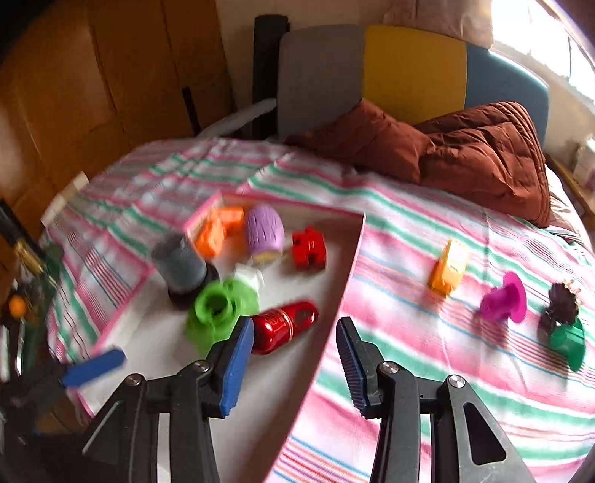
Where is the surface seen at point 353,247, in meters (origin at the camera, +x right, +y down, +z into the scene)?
(0.055, 0.006, 0.228)

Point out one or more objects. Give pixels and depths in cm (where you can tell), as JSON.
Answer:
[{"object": "pink-rimmed white tray", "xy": [348, 268]}, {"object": "brown quilt", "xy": [466, 146], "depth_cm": 29.2}, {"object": "wooden wardrobe", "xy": [86, 89]}, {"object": "orange block", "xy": [450, 269], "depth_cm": 18.3}, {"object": "grey-black canister", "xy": [182, 266], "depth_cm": 17.8}, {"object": "red can", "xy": [284, 327], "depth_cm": 14.8}]

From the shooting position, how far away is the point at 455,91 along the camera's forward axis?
53.6cm

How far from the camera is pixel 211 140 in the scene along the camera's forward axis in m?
0.513

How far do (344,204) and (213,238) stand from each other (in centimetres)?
16.5

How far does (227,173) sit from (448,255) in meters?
0.356

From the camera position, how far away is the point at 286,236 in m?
0.256

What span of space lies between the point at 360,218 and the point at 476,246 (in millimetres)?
167

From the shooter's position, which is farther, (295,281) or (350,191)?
(350,191)

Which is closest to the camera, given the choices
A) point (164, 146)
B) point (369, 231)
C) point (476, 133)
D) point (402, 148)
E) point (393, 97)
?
point (369, 231)

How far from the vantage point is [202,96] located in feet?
3.423

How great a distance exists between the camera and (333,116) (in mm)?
830

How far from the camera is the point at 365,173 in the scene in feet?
1.105

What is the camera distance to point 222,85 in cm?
113.3

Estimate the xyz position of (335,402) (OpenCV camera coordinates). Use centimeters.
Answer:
(2.9, 11.5, 13.8)

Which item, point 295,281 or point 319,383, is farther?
point 295,281

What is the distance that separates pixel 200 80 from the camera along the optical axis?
984 millimetres

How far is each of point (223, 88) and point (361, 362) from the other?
1.529 meters
